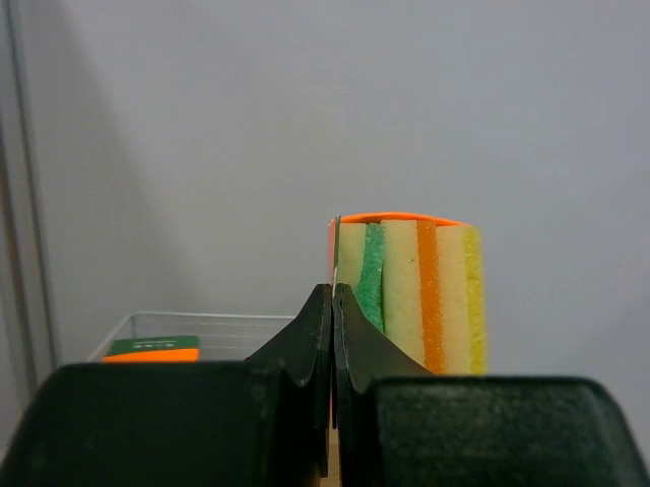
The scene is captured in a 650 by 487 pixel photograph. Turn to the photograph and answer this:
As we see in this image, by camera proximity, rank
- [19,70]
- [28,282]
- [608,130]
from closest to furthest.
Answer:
1. [19,70]
2. [28,282]
3. [608,130]

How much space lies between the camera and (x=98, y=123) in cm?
37.3

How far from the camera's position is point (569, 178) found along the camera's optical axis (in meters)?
0.46

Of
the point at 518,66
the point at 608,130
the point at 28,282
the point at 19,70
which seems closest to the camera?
the point at 19,70

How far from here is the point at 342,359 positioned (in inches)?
3.12

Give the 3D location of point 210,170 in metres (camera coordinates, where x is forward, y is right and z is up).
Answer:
(0.398, -0.120, 0.074)

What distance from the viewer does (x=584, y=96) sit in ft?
1.45

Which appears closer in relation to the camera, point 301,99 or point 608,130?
point 301,99

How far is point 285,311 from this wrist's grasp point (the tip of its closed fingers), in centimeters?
30.4

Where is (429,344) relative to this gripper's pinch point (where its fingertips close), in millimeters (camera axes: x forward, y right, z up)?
(0, 36, -19)

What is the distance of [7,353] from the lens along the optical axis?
1.237 ft

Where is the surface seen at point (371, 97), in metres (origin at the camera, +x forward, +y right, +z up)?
(0.405, 0.042, 0.150)

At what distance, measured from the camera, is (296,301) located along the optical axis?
0.44 m

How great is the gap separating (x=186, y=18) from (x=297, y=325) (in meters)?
0.37

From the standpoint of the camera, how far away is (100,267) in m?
0.40

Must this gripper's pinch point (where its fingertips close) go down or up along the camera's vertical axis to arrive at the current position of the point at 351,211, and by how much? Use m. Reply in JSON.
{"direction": "up", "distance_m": 0.054}

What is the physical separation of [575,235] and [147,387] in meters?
0.55

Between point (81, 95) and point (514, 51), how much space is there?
1.430 feet

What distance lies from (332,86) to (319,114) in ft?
0.10

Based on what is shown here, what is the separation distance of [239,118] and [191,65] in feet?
0.21

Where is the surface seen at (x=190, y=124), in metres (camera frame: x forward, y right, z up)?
(0.385, -0.136, 0.117)

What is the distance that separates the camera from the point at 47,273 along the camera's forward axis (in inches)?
15.32

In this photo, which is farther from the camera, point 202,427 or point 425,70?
point 425,70

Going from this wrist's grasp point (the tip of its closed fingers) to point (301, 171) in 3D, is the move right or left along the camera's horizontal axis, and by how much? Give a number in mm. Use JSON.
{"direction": "left", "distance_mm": 31}

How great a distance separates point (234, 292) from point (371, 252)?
30.7cm

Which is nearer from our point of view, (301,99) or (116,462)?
(116,462)

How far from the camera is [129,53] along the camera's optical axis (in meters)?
0.36
